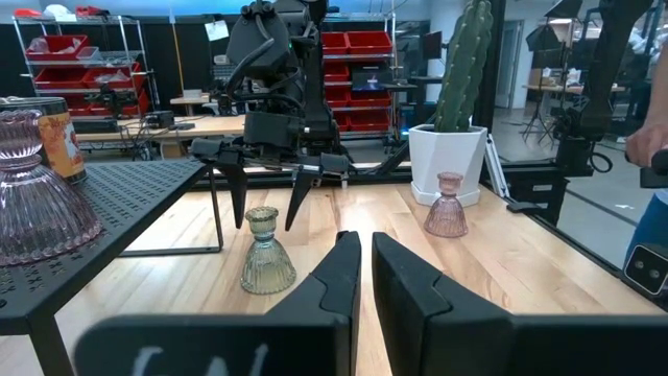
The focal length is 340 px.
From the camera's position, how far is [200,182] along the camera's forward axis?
0.767m

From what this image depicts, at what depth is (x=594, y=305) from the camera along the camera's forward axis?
36.5cm

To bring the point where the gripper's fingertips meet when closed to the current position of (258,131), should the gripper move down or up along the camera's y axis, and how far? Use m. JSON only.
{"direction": "up", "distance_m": 0.080}

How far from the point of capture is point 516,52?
12.854ft

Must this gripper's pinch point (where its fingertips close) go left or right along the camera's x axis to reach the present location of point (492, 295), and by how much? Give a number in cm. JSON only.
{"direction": "right", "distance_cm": 16.9}

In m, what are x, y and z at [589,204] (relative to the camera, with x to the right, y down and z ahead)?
(1.872, 0.096, 2.481)

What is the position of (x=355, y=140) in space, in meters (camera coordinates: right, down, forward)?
(0.263, -0.718, 4.794)

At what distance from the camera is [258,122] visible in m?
0.342

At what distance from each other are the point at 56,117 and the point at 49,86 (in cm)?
449.2

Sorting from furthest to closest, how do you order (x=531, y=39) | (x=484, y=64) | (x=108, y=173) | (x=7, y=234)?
(x=531, y=39)
(x=484, y=64)
(x=108, y=173)
(x=7, y=234)

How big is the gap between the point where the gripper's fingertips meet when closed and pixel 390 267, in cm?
2.8

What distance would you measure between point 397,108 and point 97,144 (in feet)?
11.474

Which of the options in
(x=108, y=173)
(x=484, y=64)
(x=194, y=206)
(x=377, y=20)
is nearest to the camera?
(x=108, y=173)

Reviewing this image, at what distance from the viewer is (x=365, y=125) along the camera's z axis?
4885 millimetres

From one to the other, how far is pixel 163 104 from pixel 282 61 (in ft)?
13.786

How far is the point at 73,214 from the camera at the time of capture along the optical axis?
23.5cm

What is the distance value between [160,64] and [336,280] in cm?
449.8

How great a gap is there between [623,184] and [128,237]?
11.931 feet

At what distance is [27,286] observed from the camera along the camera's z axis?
7.40 inches

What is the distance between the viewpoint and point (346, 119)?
4.872 metres

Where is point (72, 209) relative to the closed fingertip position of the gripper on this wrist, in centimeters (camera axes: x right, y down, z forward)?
(-19.6, -0.6, 12.5)

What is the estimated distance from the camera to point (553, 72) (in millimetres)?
3819

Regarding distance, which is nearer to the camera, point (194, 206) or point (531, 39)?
point (194, 206)

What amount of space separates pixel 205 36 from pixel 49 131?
13.616ft

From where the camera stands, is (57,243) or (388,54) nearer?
(57,243)

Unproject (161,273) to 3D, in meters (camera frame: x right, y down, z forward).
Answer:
(-0.234, 0.109, 0.448)

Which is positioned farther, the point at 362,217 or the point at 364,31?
the point at 364,31
